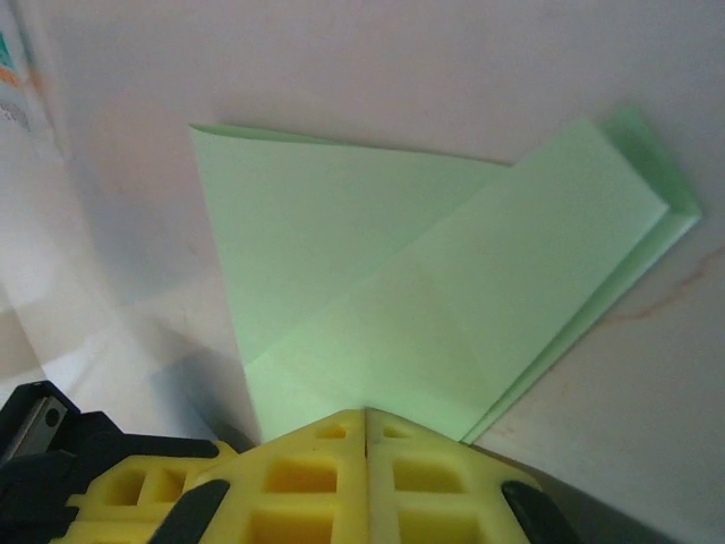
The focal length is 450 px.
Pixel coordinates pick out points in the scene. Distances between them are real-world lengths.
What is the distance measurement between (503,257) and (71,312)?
314mm

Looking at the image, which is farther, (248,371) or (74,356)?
(74,356)

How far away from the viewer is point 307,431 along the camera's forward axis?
7.9 centimetres

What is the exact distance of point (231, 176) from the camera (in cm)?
9.7

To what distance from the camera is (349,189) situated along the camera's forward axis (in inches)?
2.91

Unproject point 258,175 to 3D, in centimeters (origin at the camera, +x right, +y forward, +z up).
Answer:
(-2.1, 9.0, 2.0)

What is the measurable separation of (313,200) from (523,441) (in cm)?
5.3

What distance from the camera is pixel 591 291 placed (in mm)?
52

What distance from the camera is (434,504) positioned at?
59mm

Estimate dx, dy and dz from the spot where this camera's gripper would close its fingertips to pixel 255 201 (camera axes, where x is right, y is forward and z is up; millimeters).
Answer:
(-24, 0, 49)

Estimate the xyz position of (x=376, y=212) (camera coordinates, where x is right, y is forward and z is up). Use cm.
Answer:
(0.3, 7.2, 1.0)

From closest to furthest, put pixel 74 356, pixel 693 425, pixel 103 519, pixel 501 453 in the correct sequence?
1. pixel 693 425
2. pixel 501 453
3. pixel 103 519
4. pixel 74 356

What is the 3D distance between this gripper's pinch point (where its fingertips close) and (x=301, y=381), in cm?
2.3

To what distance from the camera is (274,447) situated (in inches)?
2.89

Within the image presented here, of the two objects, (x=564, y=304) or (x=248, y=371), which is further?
(x=248, y=371)

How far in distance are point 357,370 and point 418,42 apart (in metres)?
0.06

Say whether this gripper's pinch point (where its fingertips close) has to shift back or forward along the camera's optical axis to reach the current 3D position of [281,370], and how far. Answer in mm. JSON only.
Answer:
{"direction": "forward", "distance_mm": 20}

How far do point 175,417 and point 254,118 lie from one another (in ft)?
0.55

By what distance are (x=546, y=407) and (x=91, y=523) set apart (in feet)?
0.40

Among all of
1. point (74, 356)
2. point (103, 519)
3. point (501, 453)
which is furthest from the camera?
point (74, 356)

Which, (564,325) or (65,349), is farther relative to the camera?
(65,349)

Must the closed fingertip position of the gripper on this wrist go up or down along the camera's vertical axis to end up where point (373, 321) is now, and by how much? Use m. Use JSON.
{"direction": "up", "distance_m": 0.025}

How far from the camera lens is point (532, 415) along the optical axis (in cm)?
6.5

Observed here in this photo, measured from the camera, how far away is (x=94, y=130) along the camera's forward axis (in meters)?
0.14

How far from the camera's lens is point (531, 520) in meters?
0.06

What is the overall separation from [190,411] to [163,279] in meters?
0.07

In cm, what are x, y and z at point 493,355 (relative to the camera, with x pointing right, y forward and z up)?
(2.0, 6.6, -1.2)
